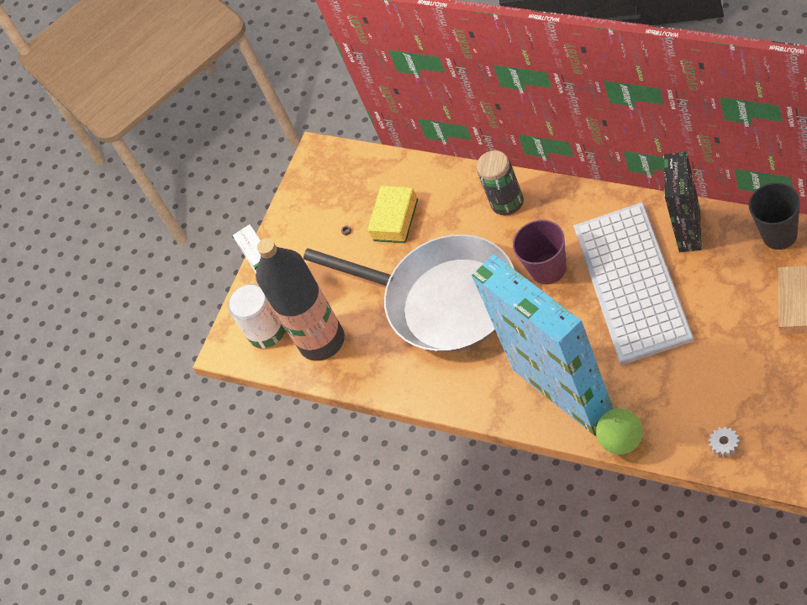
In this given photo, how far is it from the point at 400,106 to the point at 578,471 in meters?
0.882

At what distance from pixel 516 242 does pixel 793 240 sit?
0.473 metres

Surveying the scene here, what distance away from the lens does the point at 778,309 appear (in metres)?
3.099

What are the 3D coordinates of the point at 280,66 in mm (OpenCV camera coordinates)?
(-321, -615, 4856)

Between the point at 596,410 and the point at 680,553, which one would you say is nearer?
the point at 596,410

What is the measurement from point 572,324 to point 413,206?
660 mm

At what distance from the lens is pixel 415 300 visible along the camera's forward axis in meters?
3.328

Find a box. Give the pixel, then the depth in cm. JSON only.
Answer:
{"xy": [544, 343], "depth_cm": 290.8}

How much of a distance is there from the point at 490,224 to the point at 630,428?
0.544 meters

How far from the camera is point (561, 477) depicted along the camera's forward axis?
13.163 feet

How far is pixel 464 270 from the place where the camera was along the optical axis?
3.335 meters

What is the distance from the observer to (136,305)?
179.81 inches

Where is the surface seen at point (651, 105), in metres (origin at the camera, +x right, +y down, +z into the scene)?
(0.461, -0.367, 3.464)

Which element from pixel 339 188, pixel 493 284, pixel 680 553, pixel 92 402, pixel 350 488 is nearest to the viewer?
pixel 493 284

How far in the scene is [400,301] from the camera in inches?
130.82

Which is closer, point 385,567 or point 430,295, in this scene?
point 430,295

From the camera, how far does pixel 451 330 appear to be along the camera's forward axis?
10.742ft

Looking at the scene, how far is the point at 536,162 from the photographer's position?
379.0cm

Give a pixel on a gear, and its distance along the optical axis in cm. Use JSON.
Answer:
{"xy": [722, 437], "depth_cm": 301.7}
